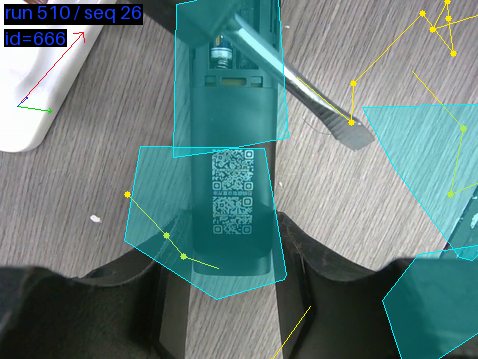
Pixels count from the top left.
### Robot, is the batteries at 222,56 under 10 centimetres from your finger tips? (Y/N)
Y

